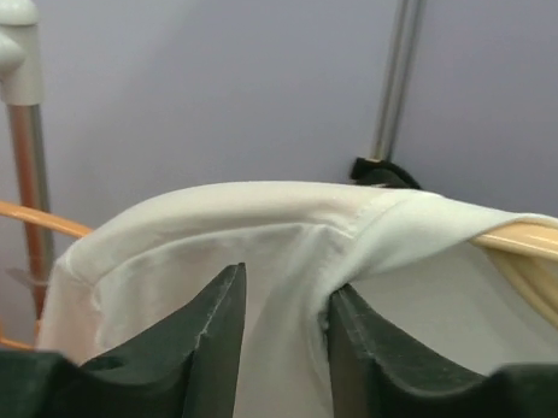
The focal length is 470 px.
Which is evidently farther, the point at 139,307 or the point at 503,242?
the point at 139,307

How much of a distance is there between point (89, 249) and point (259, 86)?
46.8 centimetres

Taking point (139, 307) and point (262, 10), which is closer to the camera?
point (139, 307)

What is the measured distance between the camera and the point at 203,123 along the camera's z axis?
1.937 ft

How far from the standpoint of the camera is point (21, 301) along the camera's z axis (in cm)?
53.8

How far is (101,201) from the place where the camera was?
550mm

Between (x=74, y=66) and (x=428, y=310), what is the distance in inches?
17.54

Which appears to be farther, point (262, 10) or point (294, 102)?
point (294, 102)

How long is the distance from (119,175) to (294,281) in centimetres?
45.0

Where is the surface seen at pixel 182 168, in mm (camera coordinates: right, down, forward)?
(-121, -51, 599)

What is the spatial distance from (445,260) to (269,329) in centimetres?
6.2

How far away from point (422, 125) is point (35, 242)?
59.5 centimetres

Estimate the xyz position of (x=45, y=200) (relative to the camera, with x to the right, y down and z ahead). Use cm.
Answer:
(-17.1, -0.6, 34.5)

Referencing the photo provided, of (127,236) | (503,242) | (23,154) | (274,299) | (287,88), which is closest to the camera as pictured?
(503,242)

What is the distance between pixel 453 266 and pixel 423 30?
26.00 inches

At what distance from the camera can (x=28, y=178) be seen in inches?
12.93

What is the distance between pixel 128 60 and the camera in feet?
1.653

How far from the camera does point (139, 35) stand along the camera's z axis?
19.70 inches

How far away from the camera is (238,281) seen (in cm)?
12.8

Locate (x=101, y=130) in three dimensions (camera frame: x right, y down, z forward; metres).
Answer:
(-0.193, -0.085, 0.517)

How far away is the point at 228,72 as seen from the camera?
0.583 metres

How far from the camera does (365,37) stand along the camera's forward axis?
69.8cm

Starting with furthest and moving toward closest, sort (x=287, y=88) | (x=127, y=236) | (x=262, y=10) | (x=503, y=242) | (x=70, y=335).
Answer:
(x=287, y=88)
(x=262, y=10)
(x=70, y=335)
(x=127, y=236)
(x=503, y=242)
